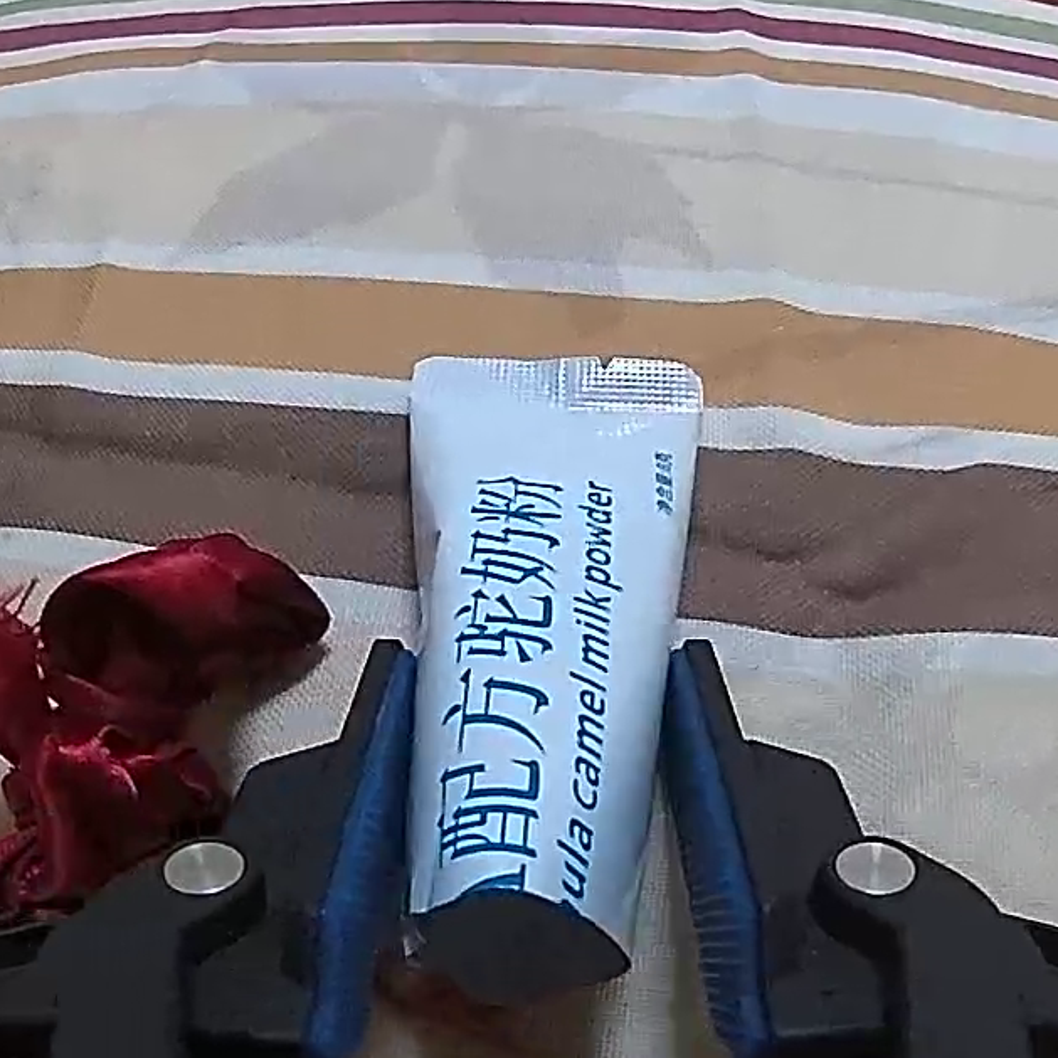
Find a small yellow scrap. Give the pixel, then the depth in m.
I don't see the small yellow scrap anywhere in the frame.
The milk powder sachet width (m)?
0.027 m.
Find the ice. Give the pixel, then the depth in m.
I don't see any ice in this image.
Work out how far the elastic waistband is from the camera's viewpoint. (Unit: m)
There isn't an elastic waistband in this view.
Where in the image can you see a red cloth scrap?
(106, 697)
